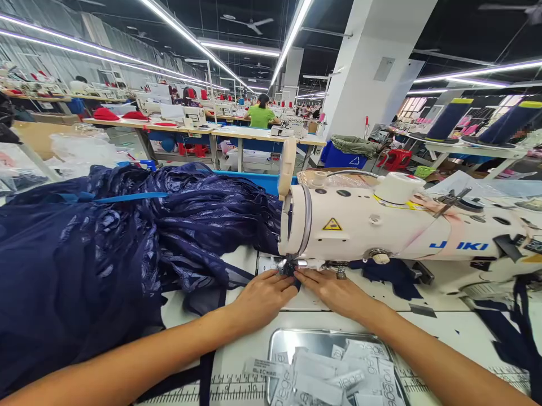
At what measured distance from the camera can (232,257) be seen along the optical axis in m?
0.380

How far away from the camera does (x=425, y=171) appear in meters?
3.699

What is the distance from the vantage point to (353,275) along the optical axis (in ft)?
1.155

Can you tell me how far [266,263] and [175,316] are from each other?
174 mm

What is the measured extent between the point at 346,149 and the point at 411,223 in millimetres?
2366

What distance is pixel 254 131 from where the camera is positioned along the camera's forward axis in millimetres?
1817

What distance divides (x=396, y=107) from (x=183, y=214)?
3.041 m

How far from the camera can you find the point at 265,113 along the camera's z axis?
2568 mm

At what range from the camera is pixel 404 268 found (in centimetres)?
34.1

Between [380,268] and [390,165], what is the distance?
4337 mm

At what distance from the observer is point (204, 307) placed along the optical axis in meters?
0.278

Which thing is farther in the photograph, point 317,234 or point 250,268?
point 250,268

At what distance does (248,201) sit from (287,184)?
0.197 meters

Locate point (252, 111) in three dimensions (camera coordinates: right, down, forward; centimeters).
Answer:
(-26.4, -175.3, 261.1)

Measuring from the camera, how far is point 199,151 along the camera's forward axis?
3.162 m

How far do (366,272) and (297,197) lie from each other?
0.985ft

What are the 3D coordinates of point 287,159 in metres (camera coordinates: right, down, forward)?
(0.021, -0.070, 0.218)

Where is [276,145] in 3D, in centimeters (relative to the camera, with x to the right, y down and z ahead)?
(6.3, -86.7, 205.5)

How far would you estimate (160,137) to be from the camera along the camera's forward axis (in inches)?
72.93
